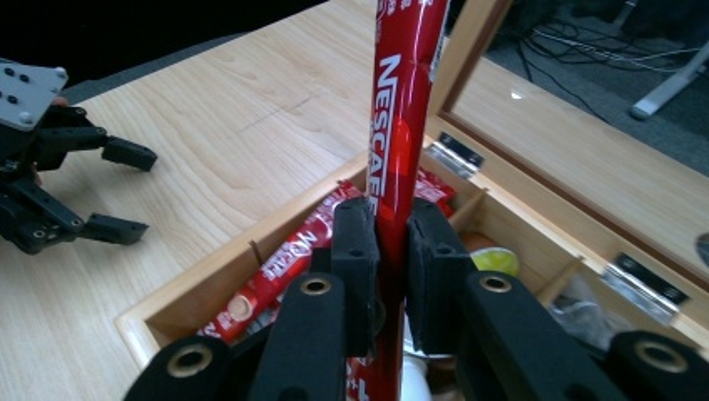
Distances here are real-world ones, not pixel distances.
the spot at 42,81 / the spot at 400,284 distance: 11.5 inches
the spot at 569,236 depth: 8.8 inches
the spot at 45,219 z-depth: 9.5 inches
distance the spot at 186,127 to the spot at 569,236: 14.0 inches
the spot at 400,284 distance from viewpoint: 3.5 inches
the spot at 42,81 camera distance: 9.7 inches
relative depth the spot at 621,102 wrt the spot at 186,127: 41.9 inches
